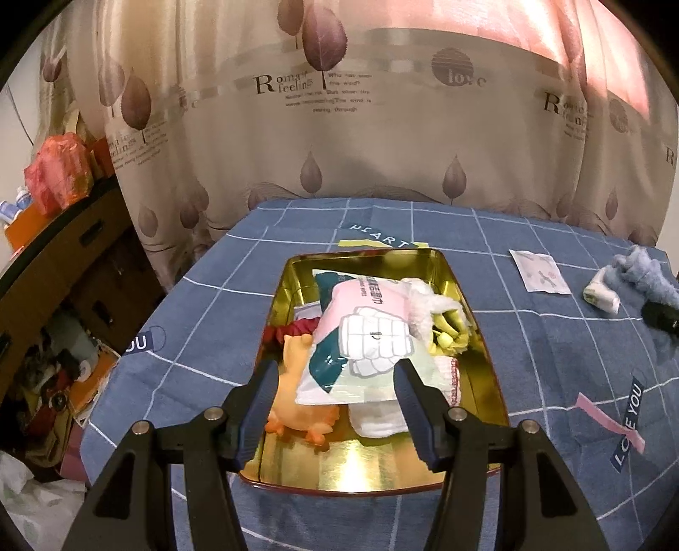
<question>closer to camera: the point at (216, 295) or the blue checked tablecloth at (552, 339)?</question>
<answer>blue checked tablecloth at (552, 339)</answer>
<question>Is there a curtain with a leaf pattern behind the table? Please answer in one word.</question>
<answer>Yes</answer>
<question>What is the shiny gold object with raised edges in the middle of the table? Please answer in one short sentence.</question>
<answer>It is a tray holding several items.</answer>
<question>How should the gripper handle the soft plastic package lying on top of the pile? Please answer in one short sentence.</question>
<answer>It should grasp the package gently and lift it slowly so that the plastic does not tear.</answer>
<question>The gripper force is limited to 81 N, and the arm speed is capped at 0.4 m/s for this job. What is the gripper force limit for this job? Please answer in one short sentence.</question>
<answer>The gripper force limit is 81 N.</answer>
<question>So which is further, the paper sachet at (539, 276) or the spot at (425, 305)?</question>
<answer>paper sachet</answer>
